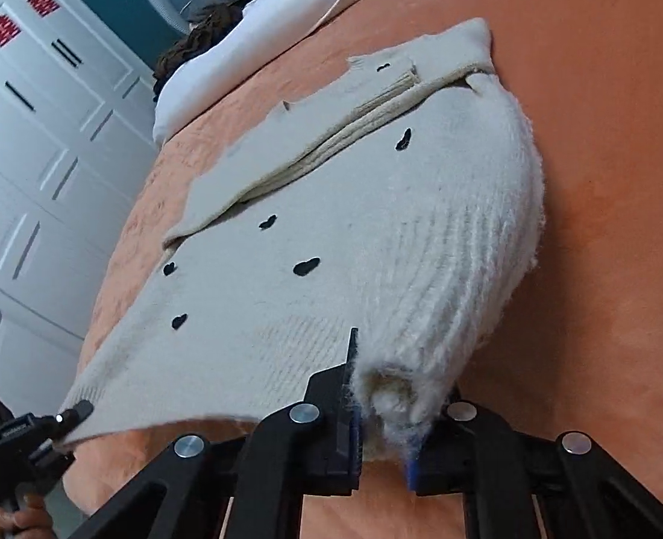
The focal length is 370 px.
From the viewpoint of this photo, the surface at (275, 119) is 557 mm away.
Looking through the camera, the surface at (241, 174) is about 510 mm away.
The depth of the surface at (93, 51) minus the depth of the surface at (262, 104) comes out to 827 mm.
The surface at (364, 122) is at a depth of 381 mm.
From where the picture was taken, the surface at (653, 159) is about 189 mm away.
